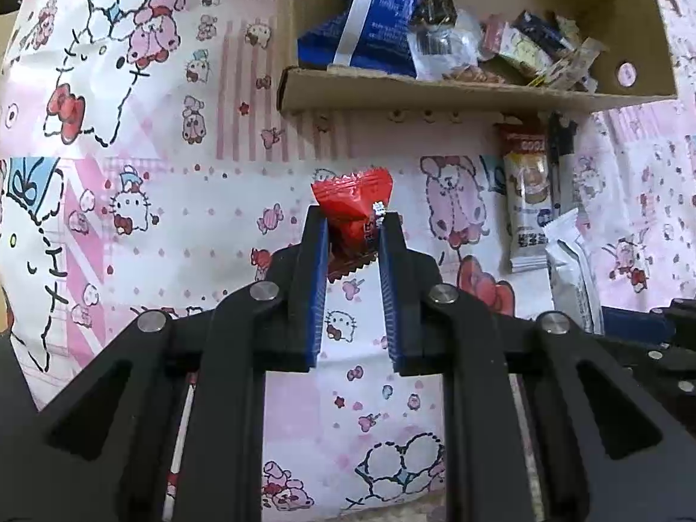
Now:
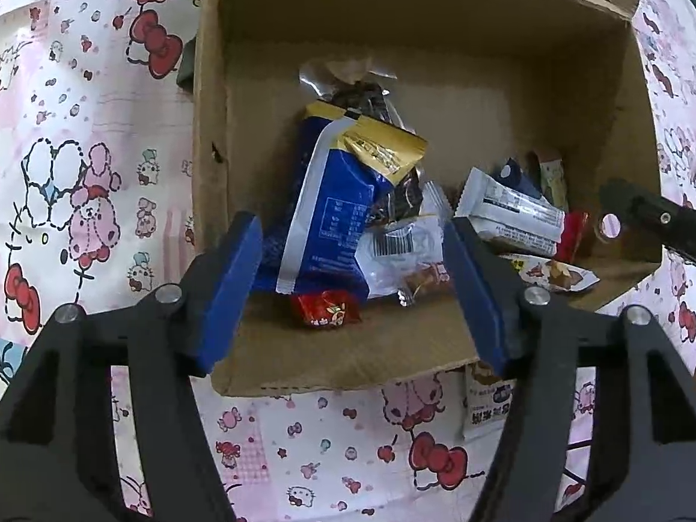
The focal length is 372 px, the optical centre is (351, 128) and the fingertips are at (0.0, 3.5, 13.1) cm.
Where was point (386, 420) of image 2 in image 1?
[433, 234]
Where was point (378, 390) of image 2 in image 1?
[424, 196]
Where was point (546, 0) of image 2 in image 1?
out of view
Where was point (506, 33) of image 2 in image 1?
out of view
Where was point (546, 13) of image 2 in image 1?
out of view
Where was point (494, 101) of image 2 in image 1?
out of view
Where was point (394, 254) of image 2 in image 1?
[436, 54]
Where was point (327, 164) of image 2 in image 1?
out of view
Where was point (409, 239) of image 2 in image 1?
[449, 42]
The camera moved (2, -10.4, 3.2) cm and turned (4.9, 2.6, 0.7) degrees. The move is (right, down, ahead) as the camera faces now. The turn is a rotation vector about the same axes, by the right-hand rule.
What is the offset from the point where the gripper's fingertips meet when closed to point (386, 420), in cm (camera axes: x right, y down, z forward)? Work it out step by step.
Same point in image 1: (433, 234)
Lens distortion: too large to triangulate
Depth by eye ≈ 18.3 cm
Right of the camera ≈ 2.2 cm
Down from the camera ≈ 18.8 cm
From the fingertips = (right, down, depth) - fingertips = (2.2, 18.8, 18.3) - (0.0, 3.5, 13.1) = (2.2, 15.3, 5.2) cm
Between the fingers? no
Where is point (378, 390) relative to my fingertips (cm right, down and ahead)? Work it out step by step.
Same point in image 1: (424, 196)
Lens distortion: too large to triangulate
Depth by eye ≈ 19.2 cm
Right of the camera ≈ 1.7 cm
Down from the camera ≈ 16.7 cm
From the fingertips = (right, down, depth) - fingertips = (1.7, 16.7, 19.2) - (0.0, 3.5, 13.1) = (1.7, 13.2, 6.1) cm
Between the fingers? no
